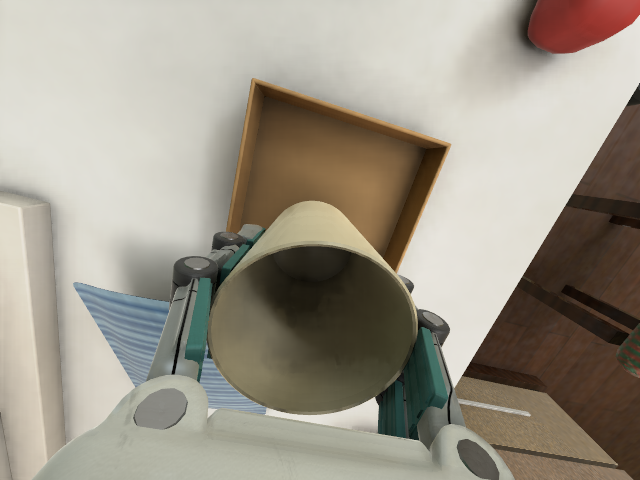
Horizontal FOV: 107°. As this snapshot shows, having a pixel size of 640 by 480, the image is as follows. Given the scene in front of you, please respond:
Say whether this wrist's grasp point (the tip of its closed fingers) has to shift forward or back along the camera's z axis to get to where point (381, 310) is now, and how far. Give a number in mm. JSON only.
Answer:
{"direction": "back", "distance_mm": 29}

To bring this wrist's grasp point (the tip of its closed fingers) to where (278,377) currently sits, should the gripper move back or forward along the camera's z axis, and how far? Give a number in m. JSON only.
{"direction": "back", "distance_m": 0.038}

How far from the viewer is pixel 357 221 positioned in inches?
8.98

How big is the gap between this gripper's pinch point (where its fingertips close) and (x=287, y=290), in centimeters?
3.0

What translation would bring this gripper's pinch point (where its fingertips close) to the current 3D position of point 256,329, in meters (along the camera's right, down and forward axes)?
(-0.025, 0.017, -0.026)

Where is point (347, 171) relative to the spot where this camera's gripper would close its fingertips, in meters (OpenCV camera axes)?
(0.032, -0.089, 0.067)

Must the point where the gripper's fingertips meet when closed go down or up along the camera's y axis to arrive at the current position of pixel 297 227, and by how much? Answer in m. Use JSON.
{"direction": "up", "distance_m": 0.033}

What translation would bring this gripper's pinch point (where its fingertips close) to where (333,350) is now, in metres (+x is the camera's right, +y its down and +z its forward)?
(0.015, 0.030, -0.021)

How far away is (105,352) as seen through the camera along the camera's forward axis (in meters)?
0.271

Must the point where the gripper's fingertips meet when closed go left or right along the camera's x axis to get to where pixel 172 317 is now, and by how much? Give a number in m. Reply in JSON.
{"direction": "left", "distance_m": 0.035}

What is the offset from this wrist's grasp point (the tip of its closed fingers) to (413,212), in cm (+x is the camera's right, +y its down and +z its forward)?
(8.7, -5.1, 5.7)

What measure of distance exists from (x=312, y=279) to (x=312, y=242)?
0.398 feet

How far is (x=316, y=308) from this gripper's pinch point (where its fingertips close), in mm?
23

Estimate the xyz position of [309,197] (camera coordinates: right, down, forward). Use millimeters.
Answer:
(-10, -39, 219)

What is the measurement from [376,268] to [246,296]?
6.8cm

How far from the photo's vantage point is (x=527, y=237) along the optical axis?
0.244 metres

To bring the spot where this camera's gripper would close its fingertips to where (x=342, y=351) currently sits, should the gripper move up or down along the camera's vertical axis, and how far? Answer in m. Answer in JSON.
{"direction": "down", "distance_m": 0.029}

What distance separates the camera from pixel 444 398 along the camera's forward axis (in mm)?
64

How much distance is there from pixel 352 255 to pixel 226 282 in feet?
0.387

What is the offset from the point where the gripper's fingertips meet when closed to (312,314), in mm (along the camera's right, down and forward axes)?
(3, 20, 8)
